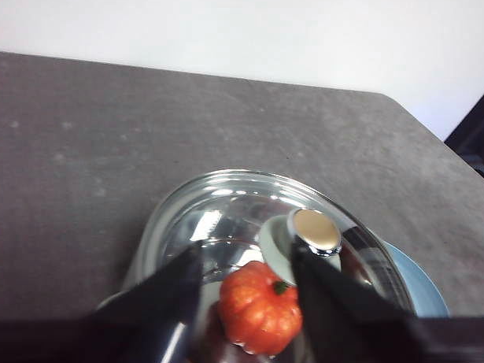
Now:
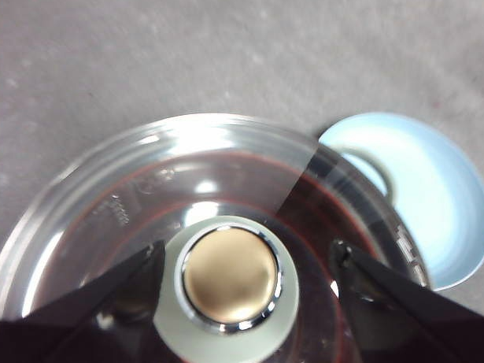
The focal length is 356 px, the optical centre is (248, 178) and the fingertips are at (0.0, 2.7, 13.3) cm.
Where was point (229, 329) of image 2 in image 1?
[320, 251]
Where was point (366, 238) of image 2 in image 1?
[362, 266]
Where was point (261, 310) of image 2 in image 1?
[335, 248]
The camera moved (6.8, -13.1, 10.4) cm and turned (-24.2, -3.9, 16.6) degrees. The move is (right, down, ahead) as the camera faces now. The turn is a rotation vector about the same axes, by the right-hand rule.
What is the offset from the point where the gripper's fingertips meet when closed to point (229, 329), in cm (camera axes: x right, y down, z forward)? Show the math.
Match in image 1: (320, 251)
Lens distortion: small
With the camera's turn undone = (320, 251) rotated by (24.2, 3.9, -16.6) degrees = (343, 72)
Disparity in y = 72 - 329 = -257 px
Pixels from centre = 72 - 178 = -106 px
Depth = (focal length × move down - pixels from centre × move ahead) / disparity = (356 × (-13.1) - (-106) × 10.4) / (-257) = (-4663.6 - (-1102.4)) / (-257) = -3561.2 / (-257) = 13.9 cm
Right of the camera = (x - centre x) × depth / focal length = (229 - 248) × 13.9 / 356 = -0.7 cm
Down from the camera = (y - centre y) × depth / focal length = (329 - 178) × 13.9 / 356 = 5.9 cm
From the fingertips = (right, down, depth) - fingertips = (-0.7, 5.9, 13.9) - (0.0, 2.7, 13.3) = (-0.7, 3.2, 0.6) cm
Between the fingers? no
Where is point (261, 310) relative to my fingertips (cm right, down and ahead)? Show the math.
Match in image 1: (335, 248)
Lens distortion: small
With the camera's turn undone = (335, 248) rotated by (24.2, 3.9, -16.6) degrees = (358, 64)
Disparity in y = 64 - 310 = -246 px
Pixels from centre = 64 - 178 = -114 px
Depth = (focal length × move down - pixels from centre × move ahead) / disparity = (356 × (-13.1) - (-114) × 10.4) / (-246) = (-4663.6 - (-1185.6)) / (-246) = -3478 / (-246) = 14.1 cm
Right of the camera = (x - centre x) × depth / focal length = (261 - 248) × 14.1 / 356 = 0.5 cm
Down from the camera = (y - centre y) × depth / focal length = (310 - 178) × 14.1 / 356 = 5.2 cm
From the fingertips = (right, down, depth) - fingertips = (0.5, 5.2, 14.1) - (0.0, 2.7, 13.3) = (0.5, 2.5, 0.8) cm
Between the fingers? no
